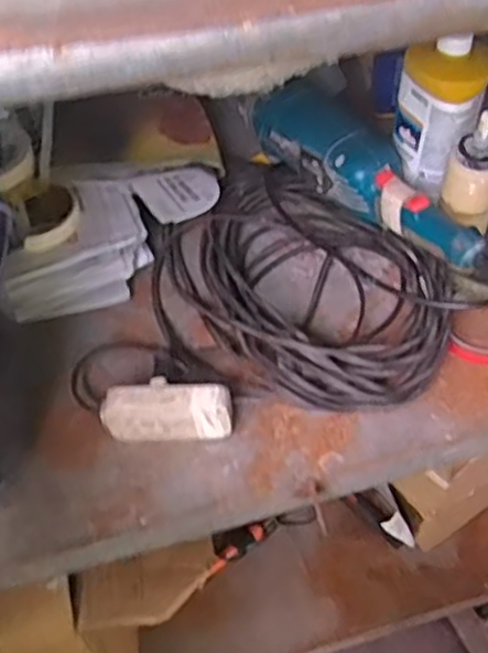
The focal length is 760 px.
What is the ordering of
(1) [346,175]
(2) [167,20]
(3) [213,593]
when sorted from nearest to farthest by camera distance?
(2) [167,20] → (1) [346,175] → (3) [213,593]

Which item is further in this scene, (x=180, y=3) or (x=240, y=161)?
(x=240, y=161)

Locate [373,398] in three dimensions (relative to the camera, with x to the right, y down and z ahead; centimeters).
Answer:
(11.6, 6.4, 67.4)

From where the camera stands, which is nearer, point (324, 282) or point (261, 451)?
point (261, 451)

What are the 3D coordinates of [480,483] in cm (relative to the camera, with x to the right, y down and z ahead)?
(35.3, 23.4, 111.4)

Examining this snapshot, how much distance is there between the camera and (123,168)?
828 mm

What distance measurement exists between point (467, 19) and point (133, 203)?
555mm

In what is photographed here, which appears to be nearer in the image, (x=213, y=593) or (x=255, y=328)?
(x=255, y=328)

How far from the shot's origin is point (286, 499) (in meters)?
0.663

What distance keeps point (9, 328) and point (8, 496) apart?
0.154 meters

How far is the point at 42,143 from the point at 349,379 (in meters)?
0.439

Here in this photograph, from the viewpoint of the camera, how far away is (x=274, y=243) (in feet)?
2.700

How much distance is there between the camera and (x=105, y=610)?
32.86 inches

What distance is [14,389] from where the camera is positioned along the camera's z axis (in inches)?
24.80

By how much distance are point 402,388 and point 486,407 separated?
0.086 meters

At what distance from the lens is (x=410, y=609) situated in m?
1.135

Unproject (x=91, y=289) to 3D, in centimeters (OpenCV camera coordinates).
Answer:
(-14.7, -3.7, 76.3)

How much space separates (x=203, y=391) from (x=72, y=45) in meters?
0.412

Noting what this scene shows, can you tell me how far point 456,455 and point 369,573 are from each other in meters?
0.538

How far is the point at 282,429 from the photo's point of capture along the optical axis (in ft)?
2.264

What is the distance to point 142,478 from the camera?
67.1 cm

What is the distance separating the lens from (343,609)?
114.6 centimetres

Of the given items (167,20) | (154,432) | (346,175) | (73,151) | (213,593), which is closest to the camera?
(167,20)
